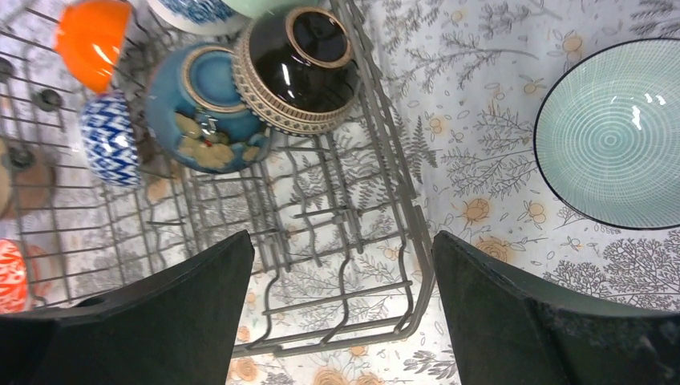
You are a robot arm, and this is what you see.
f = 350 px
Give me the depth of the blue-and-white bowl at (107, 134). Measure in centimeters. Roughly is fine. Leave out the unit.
35
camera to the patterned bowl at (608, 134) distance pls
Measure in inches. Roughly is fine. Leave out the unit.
10
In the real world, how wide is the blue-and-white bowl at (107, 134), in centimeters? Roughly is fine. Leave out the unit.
5
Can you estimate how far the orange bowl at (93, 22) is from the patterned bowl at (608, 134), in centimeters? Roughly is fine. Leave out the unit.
51
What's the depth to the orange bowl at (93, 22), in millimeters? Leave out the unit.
374
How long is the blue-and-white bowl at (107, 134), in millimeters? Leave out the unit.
96
